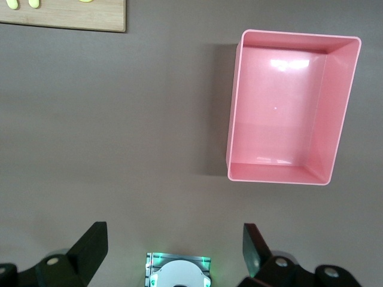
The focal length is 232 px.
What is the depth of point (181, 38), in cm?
54.6
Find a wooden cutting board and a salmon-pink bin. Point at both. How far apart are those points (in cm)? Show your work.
Wooden cutting board: at (90, 23), depth ≈ 53.1 cm
Salmon-pink bin: at (280, 172), depth ≈ 58.0 cm
Offset in the image plane ≈ 57.8 cm
Depth offset = 58.0 − 53.1 = 4.9 cm
Total distance = √(offset in the image plane² + depth offset²) = √(57.8² + 4.9²) = 58.0 cm
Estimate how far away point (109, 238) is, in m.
0.682
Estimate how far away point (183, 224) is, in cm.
67.1
